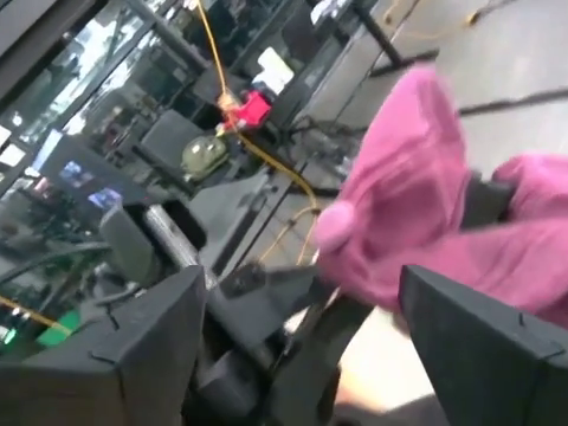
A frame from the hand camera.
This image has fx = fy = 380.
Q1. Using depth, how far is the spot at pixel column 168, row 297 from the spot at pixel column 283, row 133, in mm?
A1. 3888 millimetres.

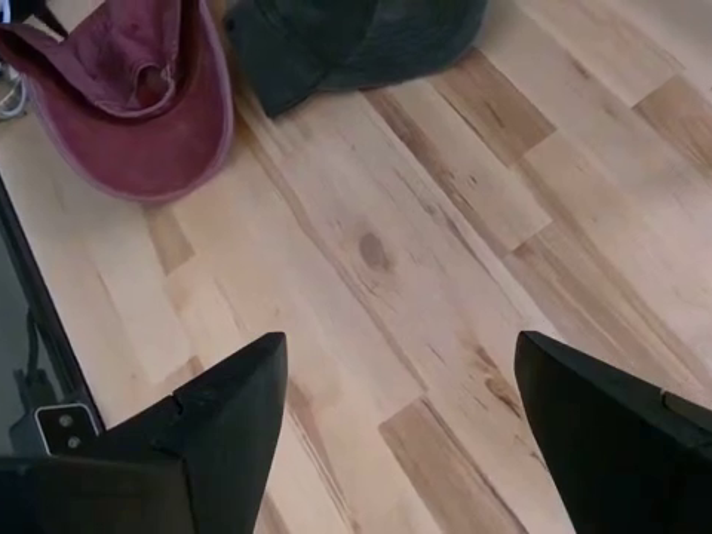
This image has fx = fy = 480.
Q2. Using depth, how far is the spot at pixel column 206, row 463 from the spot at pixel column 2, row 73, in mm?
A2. 564 millimetres.

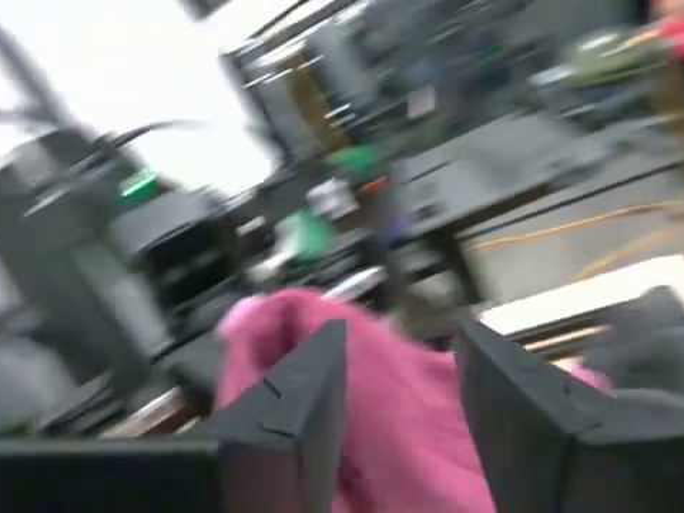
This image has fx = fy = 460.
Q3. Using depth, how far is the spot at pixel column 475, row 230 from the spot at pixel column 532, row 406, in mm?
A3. 1037 millimetres.

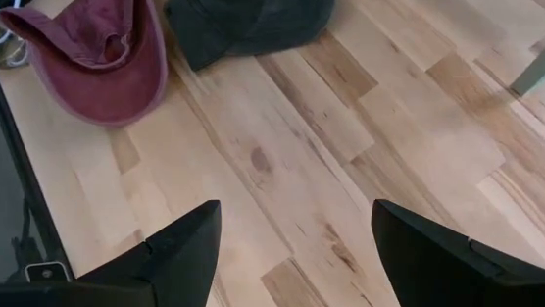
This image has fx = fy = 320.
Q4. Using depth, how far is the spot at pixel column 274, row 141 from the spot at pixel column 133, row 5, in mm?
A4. 253 millimetres.

